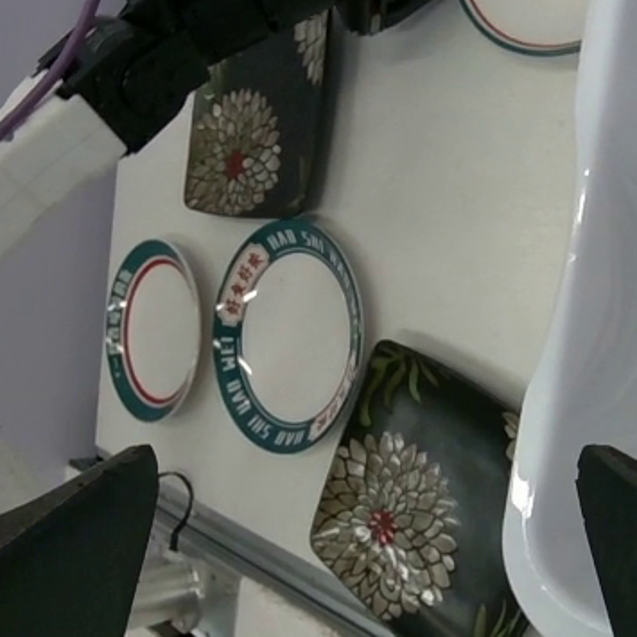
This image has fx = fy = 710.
If you were moving the plastic bin near (598, 363) instead, would you move it right or left, as the camera sees it, to put it dead centre?
Answer:
left
Is the plastic bin near (598, 363) most distant from the right or left edge of the photo?
Answer:
left
